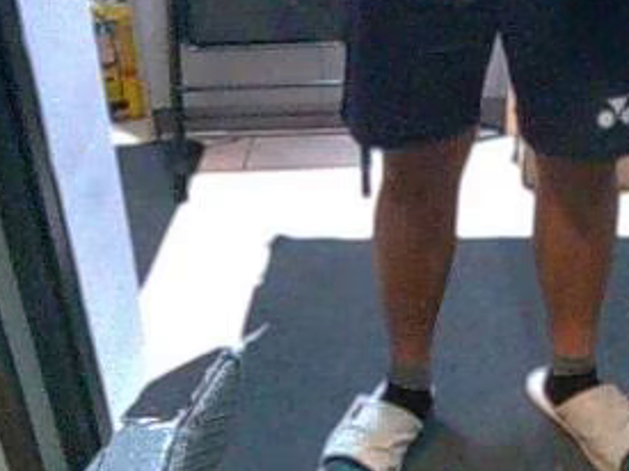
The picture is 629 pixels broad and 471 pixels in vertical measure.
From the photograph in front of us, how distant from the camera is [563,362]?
4.198ft

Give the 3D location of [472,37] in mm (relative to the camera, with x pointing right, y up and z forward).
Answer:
(169, 211, 1001)

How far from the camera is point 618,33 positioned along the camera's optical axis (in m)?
0.97

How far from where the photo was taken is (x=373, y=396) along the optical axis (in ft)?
4.23

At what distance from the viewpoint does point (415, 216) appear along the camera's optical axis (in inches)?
44.71

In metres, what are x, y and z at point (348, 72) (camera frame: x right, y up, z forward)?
(0.039, 0.186, 1.069)

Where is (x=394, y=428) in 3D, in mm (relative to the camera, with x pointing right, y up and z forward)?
(107, -259, 1239)

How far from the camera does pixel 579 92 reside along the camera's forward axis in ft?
3.30

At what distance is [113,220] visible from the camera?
3.819 feet

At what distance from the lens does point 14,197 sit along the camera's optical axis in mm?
928

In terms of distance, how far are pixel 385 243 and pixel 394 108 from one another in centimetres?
20.6

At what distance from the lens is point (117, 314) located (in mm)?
1171

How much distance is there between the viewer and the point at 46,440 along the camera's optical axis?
1039 mm
